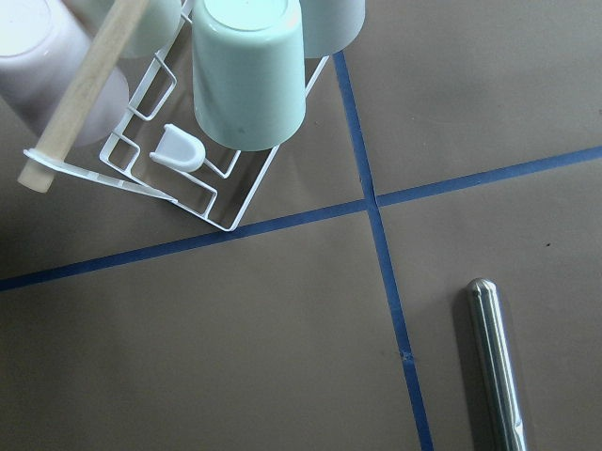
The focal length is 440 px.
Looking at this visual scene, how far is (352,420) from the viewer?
1.213 ft

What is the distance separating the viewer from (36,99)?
24.6 centimetres

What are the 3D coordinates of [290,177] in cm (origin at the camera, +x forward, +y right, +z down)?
(37.6, -1.0, -4.4)

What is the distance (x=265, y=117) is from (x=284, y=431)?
0.264 meters

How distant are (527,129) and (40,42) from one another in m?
0.356

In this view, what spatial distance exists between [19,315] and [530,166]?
460 millimetres

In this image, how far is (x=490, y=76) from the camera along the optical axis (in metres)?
0.370

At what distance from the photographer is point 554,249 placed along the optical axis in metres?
0.365

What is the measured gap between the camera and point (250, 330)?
1.231 feet

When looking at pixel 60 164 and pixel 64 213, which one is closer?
pixel 60 164

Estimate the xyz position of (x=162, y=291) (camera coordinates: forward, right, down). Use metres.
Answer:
(0.379, -0.121, 0.055)

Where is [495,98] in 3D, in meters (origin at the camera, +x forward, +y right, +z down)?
(0.370, 0.164, -0.110)

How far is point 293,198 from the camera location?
14.80 inches

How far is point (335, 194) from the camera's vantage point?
0.374m

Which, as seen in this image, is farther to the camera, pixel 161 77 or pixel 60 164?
pixel 161 77

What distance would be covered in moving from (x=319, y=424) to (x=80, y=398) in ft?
0.685

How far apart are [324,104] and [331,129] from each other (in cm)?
2.2

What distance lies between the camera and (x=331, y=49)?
288mm

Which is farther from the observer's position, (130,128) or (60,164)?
(130,128)

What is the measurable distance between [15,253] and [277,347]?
245 mm

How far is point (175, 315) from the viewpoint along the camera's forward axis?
0.378 metres
